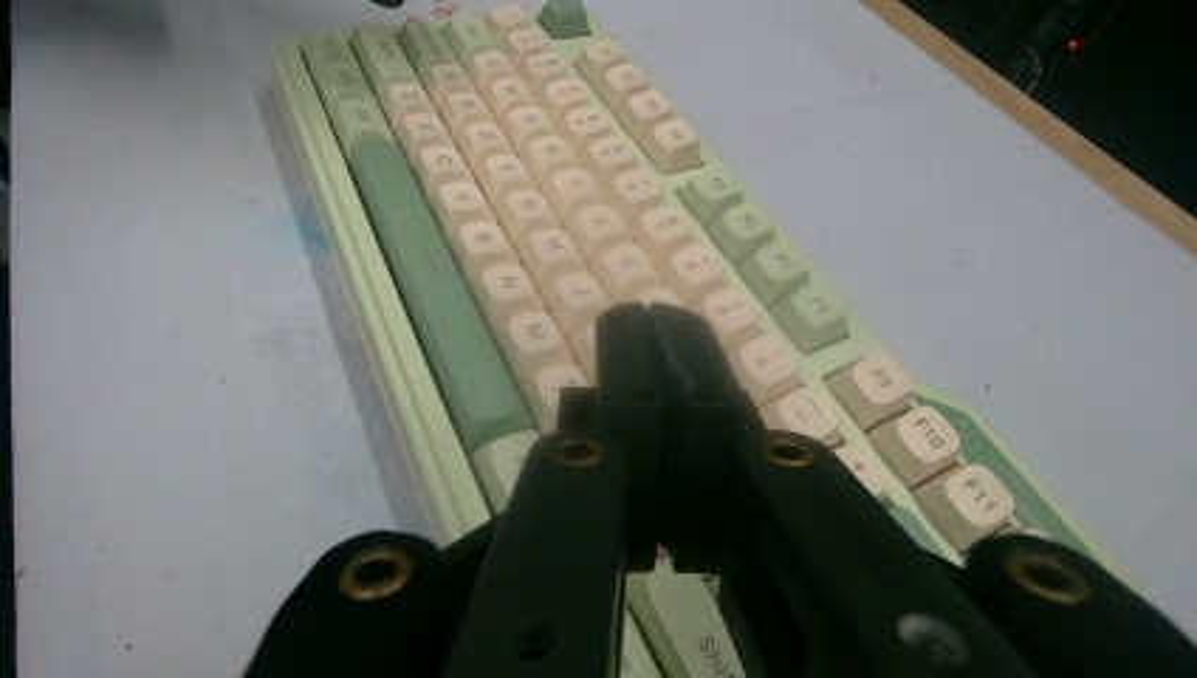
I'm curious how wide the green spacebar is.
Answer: 1.7cm
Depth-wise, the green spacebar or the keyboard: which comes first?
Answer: the green spacebar
